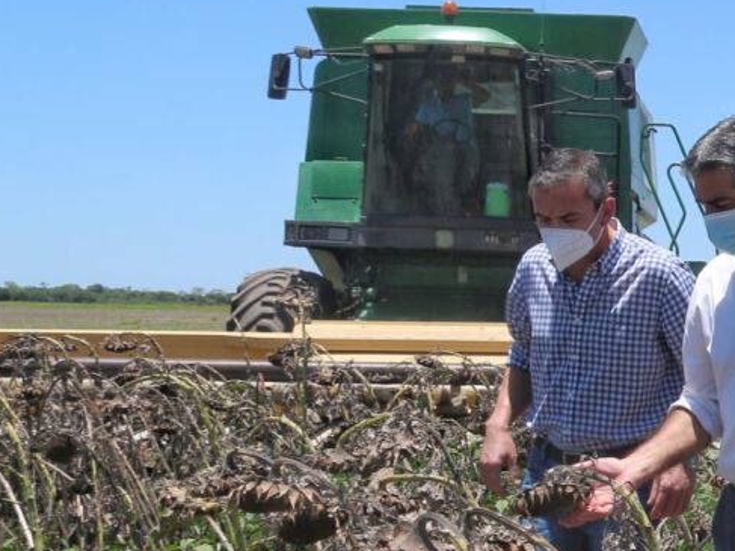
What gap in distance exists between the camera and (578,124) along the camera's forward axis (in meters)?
11.6

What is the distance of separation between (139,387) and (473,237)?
18.8ft

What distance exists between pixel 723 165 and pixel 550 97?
7872 millimetres

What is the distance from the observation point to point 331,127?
471 inches

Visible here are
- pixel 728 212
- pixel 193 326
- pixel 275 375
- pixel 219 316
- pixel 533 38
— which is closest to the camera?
pixel 728 212

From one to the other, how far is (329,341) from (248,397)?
2.20 metres

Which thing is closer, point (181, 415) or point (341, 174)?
point (181, 415)

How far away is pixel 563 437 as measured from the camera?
4169 millimetres

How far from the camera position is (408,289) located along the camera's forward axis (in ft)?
36.2

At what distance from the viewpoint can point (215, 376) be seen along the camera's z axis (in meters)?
6.83

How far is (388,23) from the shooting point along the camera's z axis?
12.1 meters

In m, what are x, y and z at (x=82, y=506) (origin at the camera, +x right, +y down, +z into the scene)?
(-0.82, 0.66, 4.77)

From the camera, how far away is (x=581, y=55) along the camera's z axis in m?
12.1

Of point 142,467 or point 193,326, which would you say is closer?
point 142,467

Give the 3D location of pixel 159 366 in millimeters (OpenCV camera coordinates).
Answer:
(-669, 291, 5327)

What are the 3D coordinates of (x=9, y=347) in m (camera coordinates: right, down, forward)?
(-1.11, 0.23, 5.17)

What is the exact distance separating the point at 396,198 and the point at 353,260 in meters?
0.64

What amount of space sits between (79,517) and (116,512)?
0.37 ft

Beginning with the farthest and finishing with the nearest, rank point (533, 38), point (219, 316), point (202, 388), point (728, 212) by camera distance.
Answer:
point (219, 316) > point (533, 38) > point (202, 388) > point (728, 212)

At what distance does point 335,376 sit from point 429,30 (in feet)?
16.9

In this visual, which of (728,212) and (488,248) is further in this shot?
(488,248)

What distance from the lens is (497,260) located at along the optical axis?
10745mm

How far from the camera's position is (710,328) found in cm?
349
